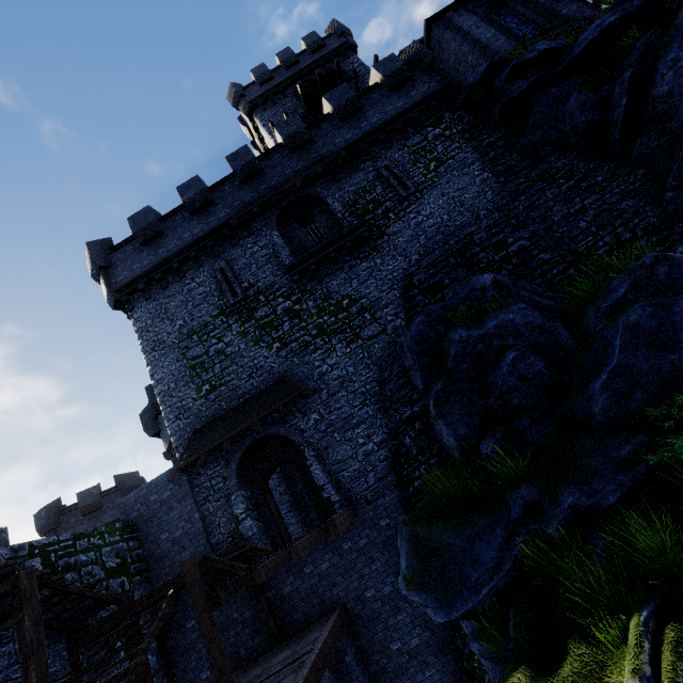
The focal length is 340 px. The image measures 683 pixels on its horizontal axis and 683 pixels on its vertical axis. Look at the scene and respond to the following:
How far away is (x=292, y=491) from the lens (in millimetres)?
17891

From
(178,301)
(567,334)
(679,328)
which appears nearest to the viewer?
(679,328)

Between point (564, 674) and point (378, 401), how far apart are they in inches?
346

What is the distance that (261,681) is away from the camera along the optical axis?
8430 mm

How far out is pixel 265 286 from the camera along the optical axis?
15.7 meters

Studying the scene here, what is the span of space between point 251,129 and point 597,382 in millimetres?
32869

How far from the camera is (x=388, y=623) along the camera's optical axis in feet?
34.6

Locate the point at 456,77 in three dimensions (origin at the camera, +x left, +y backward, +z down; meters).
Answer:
(-5.63, -16.77, -12.97)

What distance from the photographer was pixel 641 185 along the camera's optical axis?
12.8m

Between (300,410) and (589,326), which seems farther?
(300,410)

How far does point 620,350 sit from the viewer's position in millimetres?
7090

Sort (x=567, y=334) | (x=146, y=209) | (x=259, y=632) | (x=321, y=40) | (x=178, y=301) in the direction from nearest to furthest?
(x=567, y=334) < (x=259, y=632) < (x=178, y=301) < (x=146, y=209) < (x=321, y=40)

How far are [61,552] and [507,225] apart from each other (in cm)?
1896

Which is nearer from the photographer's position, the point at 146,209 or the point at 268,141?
the point at 146,209

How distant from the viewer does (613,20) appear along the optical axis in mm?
13477

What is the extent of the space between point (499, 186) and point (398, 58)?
9.10m

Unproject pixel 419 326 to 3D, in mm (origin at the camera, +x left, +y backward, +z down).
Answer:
(-2555, -11125, -504)

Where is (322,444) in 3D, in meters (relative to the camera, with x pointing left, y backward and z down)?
(0.70, -12.85, 3.88)

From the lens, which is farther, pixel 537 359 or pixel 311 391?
pixel 311 391

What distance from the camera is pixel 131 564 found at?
12.1 meters

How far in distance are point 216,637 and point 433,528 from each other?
6202 mm

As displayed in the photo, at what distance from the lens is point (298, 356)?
14.2 metres

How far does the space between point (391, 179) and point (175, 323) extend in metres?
12.2
